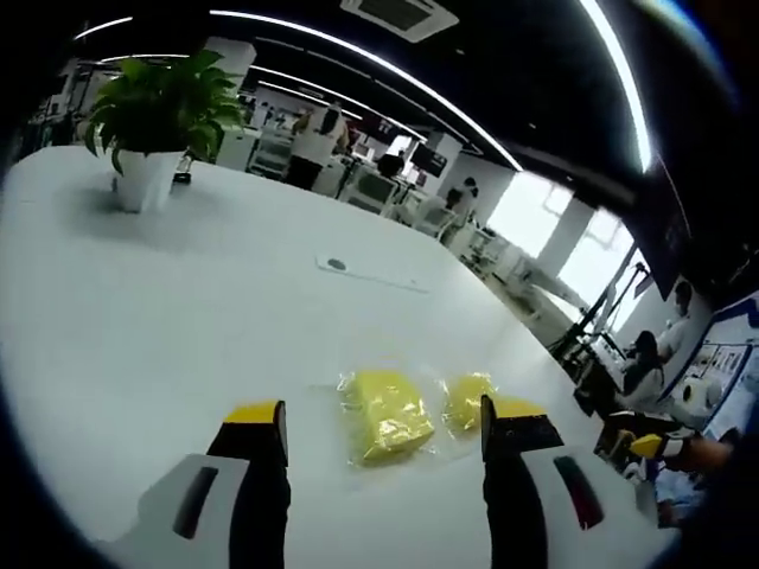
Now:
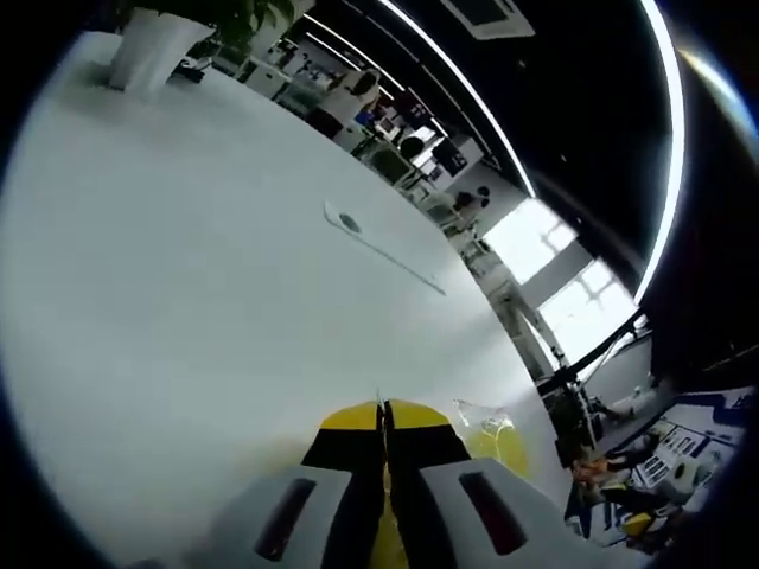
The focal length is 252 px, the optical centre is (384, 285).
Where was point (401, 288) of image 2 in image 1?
[385, 300]
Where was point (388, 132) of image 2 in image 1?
[365, 155]
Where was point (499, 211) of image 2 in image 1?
[494, 194]
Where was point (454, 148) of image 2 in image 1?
[430, 151]
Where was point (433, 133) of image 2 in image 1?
[410, 139]
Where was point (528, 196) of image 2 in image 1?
[515, 170]
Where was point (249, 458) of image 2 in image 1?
[295, 401]
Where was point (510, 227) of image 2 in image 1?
[508, 205]
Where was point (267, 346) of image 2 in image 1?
[297, 350]
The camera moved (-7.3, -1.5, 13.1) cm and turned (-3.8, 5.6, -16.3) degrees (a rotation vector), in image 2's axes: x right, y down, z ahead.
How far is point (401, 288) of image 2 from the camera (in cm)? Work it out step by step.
Same point in image 1: (385, 300)
Lens distortion: small
Corrected for the turn = (385, 300) rotated by (3.8, -5.6, 16.3) degrees = (359, 280)
Shift in x = 359 - 401 = -42 px
Pixels from centre = 359 - 384 = -25 px
Depth = (focal length * move right - pixels from centre * move ahead) / shift = (252 * (-7.3) - (-25) * 13.1) / (-42) = (-1839.6 - (-327.5)) / (-42) = -1512.1 / (-42) = 36.0 cm
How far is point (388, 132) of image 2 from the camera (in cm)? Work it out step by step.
Same point in image 1: (365, 155)
Lens distortion: too large to triangulate
Depth ≈ 289.9 cm
